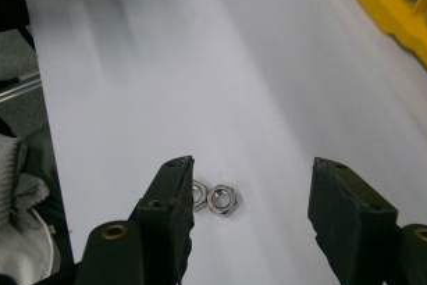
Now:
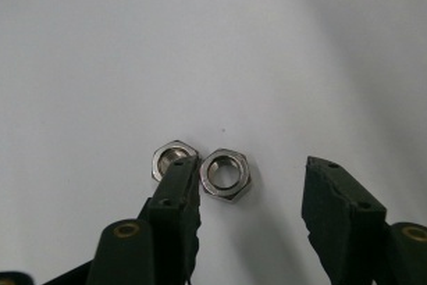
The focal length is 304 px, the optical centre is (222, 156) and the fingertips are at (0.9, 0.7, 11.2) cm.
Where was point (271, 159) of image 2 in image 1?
[250, 190]
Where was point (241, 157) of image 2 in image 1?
[231, 190]
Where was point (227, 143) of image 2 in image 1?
[223, 181]
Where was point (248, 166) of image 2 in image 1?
[235, 194]
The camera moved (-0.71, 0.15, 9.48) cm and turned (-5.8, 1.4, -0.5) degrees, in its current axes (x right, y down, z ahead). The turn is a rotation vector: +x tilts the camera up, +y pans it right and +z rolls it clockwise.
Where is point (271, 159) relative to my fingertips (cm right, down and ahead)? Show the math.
Same point in image 1: (250, 190)
Lens distortion: small
Without the rotation = (250, 190) rotated by (5.8, -1.4, 0.5) degrees = (242, 159)
Disparity in x = 242 - 271 = -29 px
Pixels from centre = 242 - 222 = 20 px
Depth = (focal length · move right - pixels from centre · move ahead) / disparity = (304 · (-0.71) - 20 · 9.48) / (-29) = (-215.84 - 189.6) / (-29) = -405.44 / (-29) = 14.0 cm
Right of the camera = (x - centre x) · depth / focal length = (271 - 222) · 14.0 / 304 = 2.3 cm
Down from the camera = (y - centre y) · depth / focal length = (159 - 156) · 14.0 / 304 = 0.1 cm
From the fingertips = (right, down, depth) - fingertips = (2.3, 0.1, 14.0) - (0.9, 0.7, 11.2) = (1.4, -0.6, 2.8) cm
Between the fingers? no
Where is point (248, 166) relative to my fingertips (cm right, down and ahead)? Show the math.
Same point in image 1: (235, 194)
Lens distortion: small
Without the rotation = (235, 194) rotated by (5.8, -1.4, 0.5) degrees = (227, 163)
Disparity in x = 227 - 248 = -21 px
Pixels from centre = 227 - 222 = 5 px
Depth = (focal length · move right - pixels from centre · move ahead) / disparity = (304 · (-0.71) - 5 · 9.48) / (-21) = (-215.84 - 47.4) / (-21) = -263.24 / (-21) = 12.5 cm
Right of the camera = (x - centre x) · depth / focal length = (248 - 222) · 12.5 / 304 = 1.1 cm
Down from the camera = (y - centre y) · depth / focal length = (166 - 156) · 12.5 / 304 = 0.4 cm
From the fingertips = (right, down, depth) - fingertips = (1.1, 0.4, 12.5) - (0.9, 0.7, 11.2) = (0.2, -0.3, 1.3) cm
Between the fingers? maybe
